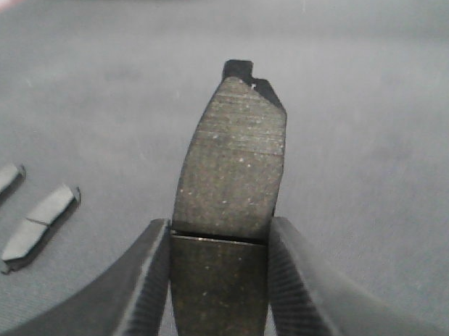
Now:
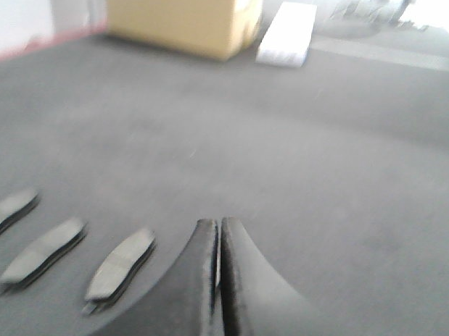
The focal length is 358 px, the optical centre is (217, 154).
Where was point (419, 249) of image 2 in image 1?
[431, 151]
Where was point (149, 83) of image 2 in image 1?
[119, 27]
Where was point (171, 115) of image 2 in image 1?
[148, 58]
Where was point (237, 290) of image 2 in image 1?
on the gripper
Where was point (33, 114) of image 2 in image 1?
[1, 84]
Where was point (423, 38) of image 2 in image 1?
out of view
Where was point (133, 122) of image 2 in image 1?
[108, 72]
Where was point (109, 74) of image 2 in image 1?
[75, 25]
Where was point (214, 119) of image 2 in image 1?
[195, 53]
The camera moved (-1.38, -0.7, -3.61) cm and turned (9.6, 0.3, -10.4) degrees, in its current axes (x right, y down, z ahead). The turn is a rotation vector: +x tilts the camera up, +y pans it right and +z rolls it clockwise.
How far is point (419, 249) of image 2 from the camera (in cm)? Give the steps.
Same point in image 1: (431, 151)
Lens distortion: small
Without the rotation = (431, 151) rotated by (-9.6, -0.3, 10.4) degrees = (425, 251)
Disparity in x = 425 - 419 = 6 px, too small to triangulate
Estimated depth ≈ 46.8 cm
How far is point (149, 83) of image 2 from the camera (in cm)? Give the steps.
Same point in image 1: (119, 27)
Lens distortion: small
Without the rotation = (119, 27) rotated by (-9.6, -0.3, 10.4) degrees = (140, 76)
Disparity in x = 140 - 149 = -9 px, too small to triangulate
Estimated depth ≈ 89.1 cm
